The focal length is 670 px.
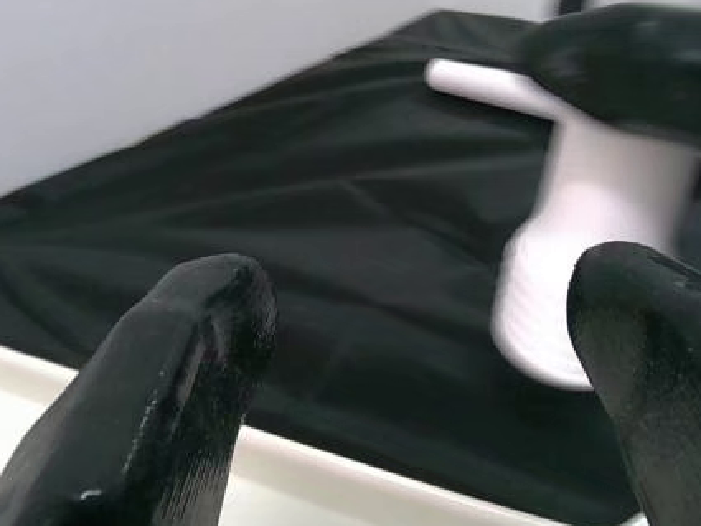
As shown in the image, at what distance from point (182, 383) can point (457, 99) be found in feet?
1.601

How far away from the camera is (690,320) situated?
7.0 centimetres

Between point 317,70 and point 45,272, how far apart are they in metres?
0.329

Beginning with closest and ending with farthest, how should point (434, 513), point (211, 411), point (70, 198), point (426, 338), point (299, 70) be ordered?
point (211, 411) → point (434, 513) → point (426, 338) → point (70, 198) → point (299, 70)

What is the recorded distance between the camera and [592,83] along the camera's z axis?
0.138 m

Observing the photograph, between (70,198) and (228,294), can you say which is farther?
(70,198)

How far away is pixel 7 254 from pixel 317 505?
283 millimetres

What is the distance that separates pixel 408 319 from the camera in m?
0.316

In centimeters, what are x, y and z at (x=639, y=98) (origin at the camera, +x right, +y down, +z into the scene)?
(6.0, -3.4, 13.4)

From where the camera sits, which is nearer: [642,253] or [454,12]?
[642,253]

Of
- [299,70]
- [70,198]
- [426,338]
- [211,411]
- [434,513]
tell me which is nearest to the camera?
[211,411]

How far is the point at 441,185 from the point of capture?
16.39 inches

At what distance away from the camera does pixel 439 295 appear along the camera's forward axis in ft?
1.074

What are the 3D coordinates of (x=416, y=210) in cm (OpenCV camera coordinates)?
(4.0, -3.2, 39.7)

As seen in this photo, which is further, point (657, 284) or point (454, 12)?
point (454, 12)

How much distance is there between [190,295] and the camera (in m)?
0.081

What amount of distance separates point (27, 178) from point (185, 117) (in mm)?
145

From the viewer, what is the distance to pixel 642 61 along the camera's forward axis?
0.129 meters

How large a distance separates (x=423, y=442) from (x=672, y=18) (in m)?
0.174

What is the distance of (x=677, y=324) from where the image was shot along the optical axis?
0.071 m

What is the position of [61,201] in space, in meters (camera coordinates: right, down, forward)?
(-0.200, -0.042, 0.459)

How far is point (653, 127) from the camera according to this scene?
13.7cm

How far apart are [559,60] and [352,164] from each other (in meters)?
0.320
